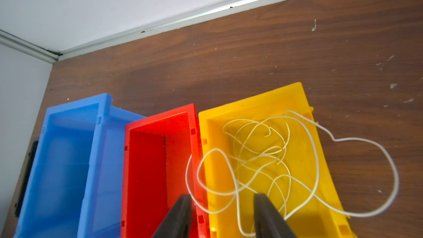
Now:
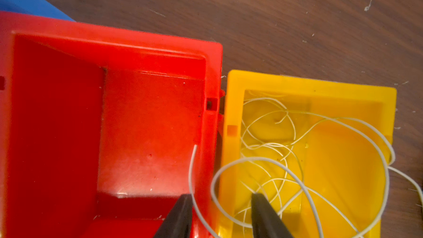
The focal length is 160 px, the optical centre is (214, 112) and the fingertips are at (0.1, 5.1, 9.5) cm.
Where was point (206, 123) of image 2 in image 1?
[192, 142]
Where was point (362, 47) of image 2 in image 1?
[324, 54]
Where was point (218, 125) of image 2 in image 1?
[199, 142]
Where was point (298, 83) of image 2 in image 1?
[232, 106]
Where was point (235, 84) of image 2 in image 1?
[201, 118]
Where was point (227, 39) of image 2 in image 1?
[220, 95]
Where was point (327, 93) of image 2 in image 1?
[253, 103]
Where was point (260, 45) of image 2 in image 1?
[241, 89]
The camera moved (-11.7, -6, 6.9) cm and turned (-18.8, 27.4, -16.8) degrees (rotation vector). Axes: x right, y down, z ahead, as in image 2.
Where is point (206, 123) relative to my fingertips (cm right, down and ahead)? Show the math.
In image 1: (192, 142)
Lens distortion: small
Corrected for the turn = (192, 142) rotated by (18.8, -27.4, 16.8) degrees = (100, 67)
Disparity in x = 100 − 206 = -106 px
Pixels from centre = 100 − 214 = -114 px
Depth = (focal length × move right − pixels from centre × move ahead) ÷ disparity = (160 × (-11.7) − (-114) × 6.9) ÷ (-106) = (-1872 − (-786.6)) ÷ (-106) = -1085.4 ÷ (-106) = 10.2 cm
Right of the camera = (x − centre x) × depth ÷ focal length = (206 − 214) × 10.2 ÷ 160 = -0.5 cm
Down from the camera = (y − centre y) × depth ÷ focal length = (123 − 112) × 10.2 ÷ 160 = 0.7 cm
From the fingertips = (right, down, depth) − fingertips = (-0.5, 0.7, 10.2) − (0.1, 5.1, 9.5) = (-0.6, -4.4, 0.7) cm
Between the fingers? no
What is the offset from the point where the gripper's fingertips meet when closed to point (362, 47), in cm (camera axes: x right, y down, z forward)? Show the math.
In image 1: (324, 54)
Lens distortion: small
Corrected for the turn = (324, 54) rotated by (18.8, -27.4, 16.8) degrees = (260, 29)
Disparity in x = 260 − 362 = -102 px
Pixels from centre = 260 − 214 = 46 px
Depth = (focal length × move right − pixels from centre × move ahead) ÷ disparity = (160 × (-11.7) − 46 × 6.9) ÷ (-102) = (-1872 − 317.4) ÷ (-102) = -2189.4 ÷ (-102) = 21.5 cm
Right of the camera ≈ 19.8 cm
Down from the camera ≈ -8.2 cm
From the fingertips = (right, down, depth) − fingertips = (19.8, -8.2, 21.5) − (0.1, 5.1, 9.5) = (19.7, -13.3, 12.0) cm
Between the fingers? no
